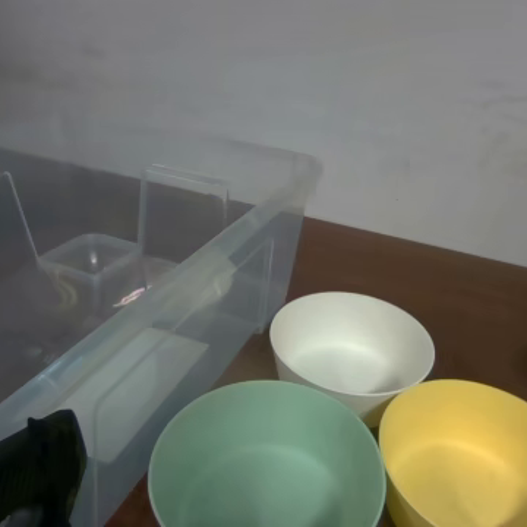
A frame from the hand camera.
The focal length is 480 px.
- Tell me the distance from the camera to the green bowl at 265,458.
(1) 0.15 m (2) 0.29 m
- 2
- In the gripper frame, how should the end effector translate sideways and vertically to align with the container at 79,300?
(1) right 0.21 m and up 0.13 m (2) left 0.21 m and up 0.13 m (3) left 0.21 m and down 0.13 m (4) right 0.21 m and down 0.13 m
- 3
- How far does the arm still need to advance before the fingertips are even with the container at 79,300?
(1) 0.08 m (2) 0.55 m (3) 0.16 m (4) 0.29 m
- 4
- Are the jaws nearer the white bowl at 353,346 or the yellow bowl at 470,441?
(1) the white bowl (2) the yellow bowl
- 2
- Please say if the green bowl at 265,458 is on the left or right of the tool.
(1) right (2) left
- 2
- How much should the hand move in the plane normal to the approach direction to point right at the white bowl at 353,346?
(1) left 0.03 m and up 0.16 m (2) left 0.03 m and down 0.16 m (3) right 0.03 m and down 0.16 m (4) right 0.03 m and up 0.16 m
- 3
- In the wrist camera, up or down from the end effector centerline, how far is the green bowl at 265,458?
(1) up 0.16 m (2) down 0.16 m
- 2
